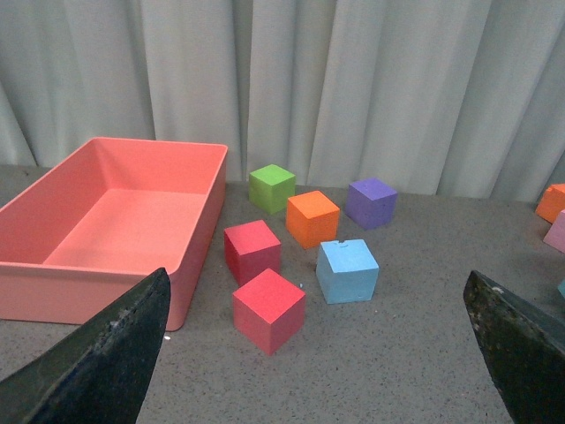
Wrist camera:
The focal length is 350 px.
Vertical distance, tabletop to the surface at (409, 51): 27 centimetres
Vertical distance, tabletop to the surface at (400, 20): 31 centimetres
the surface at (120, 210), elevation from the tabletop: 0 centimetres
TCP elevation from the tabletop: 28 centimetres
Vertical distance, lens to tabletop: 35 centimetres
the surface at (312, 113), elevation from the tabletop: 15 centimetres
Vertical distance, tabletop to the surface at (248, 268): 4 centimetres
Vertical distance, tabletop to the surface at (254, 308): 6 centimetres
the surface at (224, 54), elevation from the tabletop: 24 centimetres
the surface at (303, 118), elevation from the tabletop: 14 centimetres
